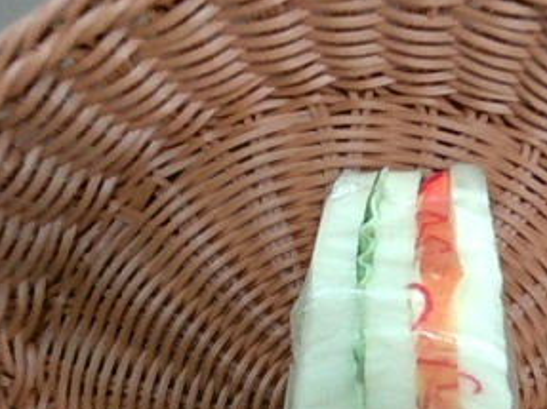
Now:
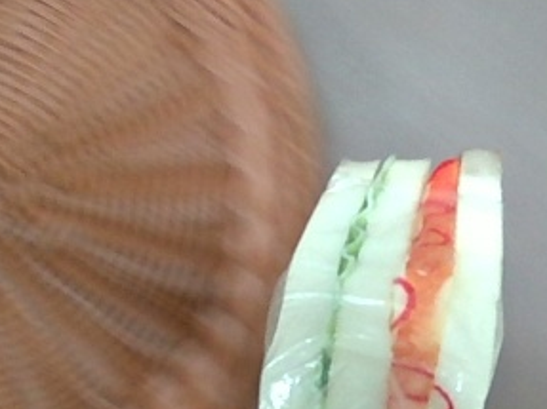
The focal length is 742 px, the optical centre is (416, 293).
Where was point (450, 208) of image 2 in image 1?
moved
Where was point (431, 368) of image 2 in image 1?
moved
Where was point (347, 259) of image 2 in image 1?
moved
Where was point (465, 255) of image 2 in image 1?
moved
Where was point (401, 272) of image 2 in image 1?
moved
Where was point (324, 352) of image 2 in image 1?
moved
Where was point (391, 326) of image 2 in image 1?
moved
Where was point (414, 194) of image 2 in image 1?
moved
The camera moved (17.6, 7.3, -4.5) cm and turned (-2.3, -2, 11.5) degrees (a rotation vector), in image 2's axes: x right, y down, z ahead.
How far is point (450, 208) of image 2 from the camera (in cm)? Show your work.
Match in image 1: it moved, so can't triangulate
Depth ≈ 17.2 cm
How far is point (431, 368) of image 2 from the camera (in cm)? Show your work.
Match in image 1: it moved, so can't triangulate
Depth ≈ 14.5 cm
